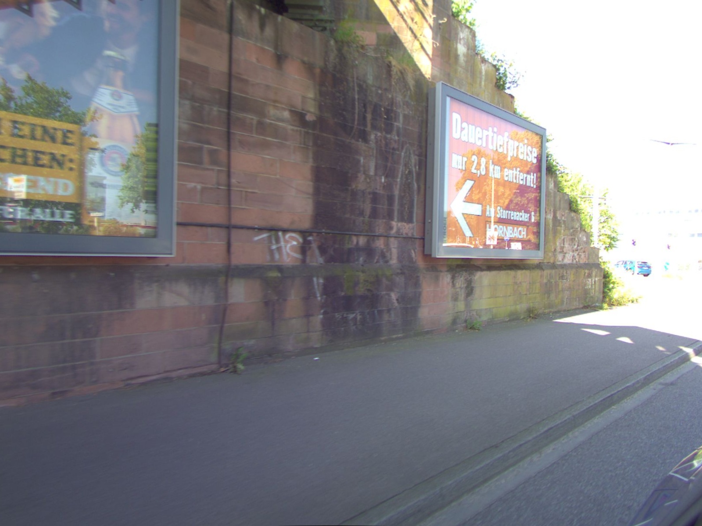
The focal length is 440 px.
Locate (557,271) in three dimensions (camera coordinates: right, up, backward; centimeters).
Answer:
(547, -20, -1071)

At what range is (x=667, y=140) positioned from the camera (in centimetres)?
3263

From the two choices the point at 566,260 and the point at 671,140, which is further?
the point at 671,140

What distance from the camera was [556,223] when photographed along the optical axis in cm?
1020

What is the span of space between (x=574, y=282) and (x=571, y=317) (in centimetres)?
187

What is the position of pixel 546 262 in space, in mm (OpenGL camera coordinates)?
(5107, 22, -10582)

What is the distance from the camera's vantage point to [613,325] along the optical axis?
9.00 m

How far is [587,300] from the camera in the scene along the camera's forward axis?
38.8ft

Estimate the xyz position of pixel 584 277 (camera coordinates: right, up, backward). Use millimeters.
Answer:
(6709, -380, -11764)

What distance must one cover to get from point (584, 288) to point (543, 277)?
2.31 meters

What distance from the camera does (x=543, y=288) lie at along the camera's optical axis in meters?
10.4

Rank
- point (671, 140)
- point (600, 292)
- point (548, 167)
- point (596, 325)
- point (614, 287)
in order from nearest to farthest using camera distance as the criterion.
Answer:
point (596, 325), point (548, 167), point (600, 292), point (614, 287), point (671, 140)

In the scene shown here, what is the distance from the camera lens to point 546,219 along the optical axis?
9881mm

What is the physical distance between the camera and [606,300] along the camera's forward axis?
1279cm

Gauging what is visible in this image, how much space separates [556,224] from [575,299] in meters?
2.42

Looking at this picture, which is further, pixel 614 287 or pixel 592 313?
pixel 614 287

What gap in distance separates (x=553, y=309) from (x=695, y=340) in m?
3.21

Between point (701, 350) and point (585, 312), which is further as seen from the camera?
point (585, 312)

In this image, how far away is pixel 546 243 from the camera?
10447mm

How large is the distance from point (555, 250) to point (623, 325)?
81.7 inches

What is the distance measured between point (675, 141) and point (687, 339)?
3342 cm

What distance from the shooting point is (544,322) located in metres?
9.05

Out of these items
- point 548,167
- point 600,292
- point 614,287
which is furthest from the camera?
point 614,287
